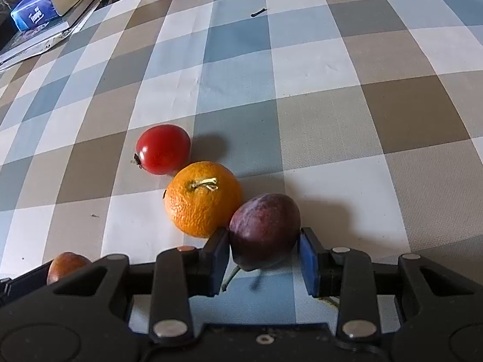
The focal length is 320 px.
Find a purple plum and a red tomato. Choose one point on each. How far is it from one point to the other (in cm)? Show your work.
Purple plum: pixel (265, 229), depth: about 13.1 cm
Red tomato: pixel (164, 149), depth: about 19.8 cm
Offset across the image: about 7.3 cm
Depth offset = 19.8 - 13.1 = 6.7 cm
Straight-line distance = sqrt(offset across the image^2 + depth offset^2) = sqrt(7.3^2 + 6.7^2) = 9.9 cm
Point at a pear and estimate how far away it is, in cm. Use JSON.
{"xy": [67, 263], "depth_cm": 15.1}
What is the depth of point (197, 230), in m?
0.161
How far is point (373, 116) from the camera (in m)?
0.207
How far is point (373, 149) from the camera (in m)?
0.193
